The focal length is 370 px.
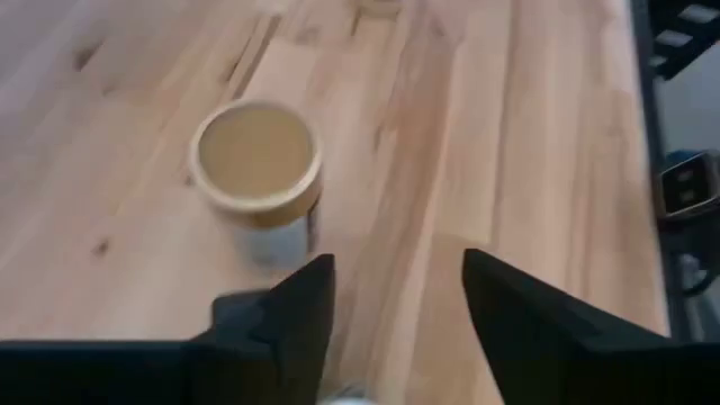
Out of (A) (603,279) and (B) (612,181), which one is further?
(B) (612,181)

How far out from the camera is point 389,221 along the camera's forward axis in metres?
0.278

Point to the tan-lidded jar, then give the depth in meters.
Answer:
(257, 159), 0.161 meters

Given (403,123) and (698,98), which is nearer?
(403,123)

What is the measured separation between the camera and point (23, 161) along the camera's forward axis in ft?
0.853

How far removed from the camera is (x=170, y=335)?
227 mm

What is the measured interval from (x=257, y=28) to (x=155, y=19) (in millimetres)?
90

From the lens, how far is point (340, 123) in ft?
1.012

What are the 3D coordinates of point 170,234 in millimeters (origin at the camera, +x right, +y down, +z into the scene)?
(-134, 20, 252)

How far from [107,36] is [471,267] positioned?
371 mm

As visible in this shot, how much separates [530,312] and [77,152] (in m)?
0.321

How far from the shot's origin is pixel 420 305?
25.4 centimetres

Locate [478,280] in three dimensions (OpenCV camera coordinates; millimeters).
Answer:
(30, 19, 93)

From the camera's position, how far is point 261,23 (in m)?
0.343

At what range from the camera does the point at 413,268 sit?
26.5 centimetres

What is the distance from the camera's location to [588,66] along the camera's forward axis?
37.6 cm

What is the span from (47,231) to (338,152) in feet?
0.684

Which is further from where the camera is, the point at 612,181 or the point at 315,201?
the point at 612,181
